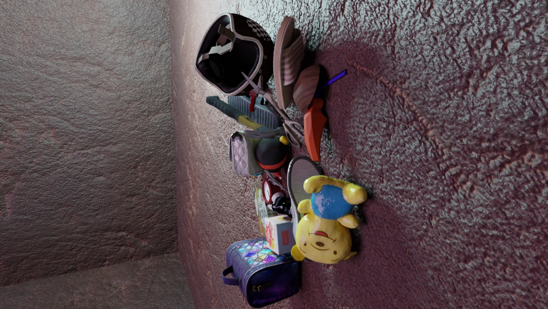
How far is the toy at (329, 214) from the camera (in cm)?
87.4
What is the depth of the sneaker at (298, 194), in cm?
101.2
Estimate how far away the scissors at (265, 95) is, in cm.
110.3
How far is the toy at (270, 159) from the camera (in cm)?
117.4
